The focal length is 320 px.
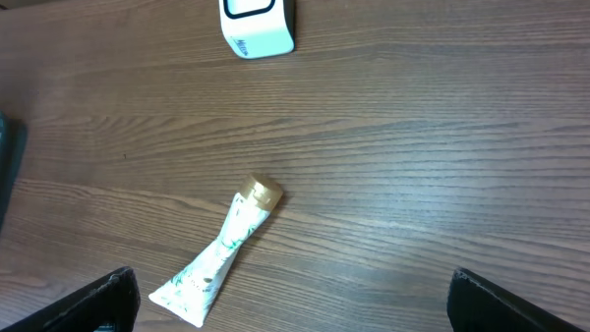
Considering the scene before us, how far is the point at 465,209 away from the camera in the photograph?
33.8cm

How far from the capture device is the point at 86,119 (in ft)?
1.842

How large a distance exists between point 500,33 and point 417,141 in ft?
0.504

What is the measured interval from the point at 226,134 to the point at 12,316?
486mm

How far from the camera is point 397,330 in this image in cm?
33.5

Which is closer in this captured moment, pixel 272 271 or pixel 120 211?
pixel 272 271

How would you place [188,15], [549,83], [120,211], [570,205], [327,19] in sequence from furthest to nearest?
[188,15]
[120,211]
[327,19]
[549,83]
[570,205]

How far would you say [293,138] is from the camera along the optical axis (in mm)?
420

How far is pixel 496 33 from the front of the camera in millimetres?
364

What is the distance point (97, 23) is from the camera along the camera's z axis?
606mm

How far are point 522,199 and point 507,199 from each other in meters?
0.013

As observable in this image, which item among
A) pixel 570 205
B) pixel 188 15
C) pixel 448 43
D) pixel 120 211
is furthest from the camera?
pixel 188 15

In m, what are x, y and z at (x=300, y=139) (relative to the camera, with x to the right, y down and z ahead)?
(0.007, -0.034, 0.417)

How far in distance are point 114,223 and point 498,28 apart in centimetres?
58.4

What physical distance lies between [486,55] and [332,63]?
0.586 feet

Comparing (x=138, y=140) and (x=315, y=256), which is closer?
(x=315, y=256)

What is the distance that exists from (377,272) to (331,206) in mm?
90

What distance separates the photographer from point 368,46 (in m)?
0.413

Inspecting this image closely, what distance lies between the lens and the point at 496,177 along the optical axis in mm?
335

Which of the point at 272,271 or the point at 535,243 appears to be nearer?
the point at 535,243

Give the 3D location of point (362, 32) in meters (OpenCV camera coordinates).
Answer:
(0.088, -0.175, 0.419)

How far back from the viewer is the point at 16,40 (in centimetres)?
68.7

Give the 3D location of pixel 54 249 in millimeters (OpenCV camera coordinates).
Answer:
(-402, 141, 523)
